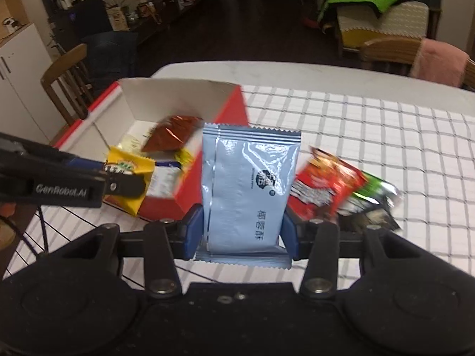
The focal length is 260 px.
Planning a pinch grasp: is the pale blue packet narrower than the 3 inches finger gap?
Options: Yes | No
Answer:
Yes
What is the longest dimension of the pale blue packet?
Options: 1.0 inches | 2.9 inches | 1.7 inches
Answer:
2.9 inches
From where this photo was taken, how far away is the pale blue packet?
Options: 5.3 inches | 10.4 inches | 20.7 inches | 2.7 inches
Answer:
5.3 inches
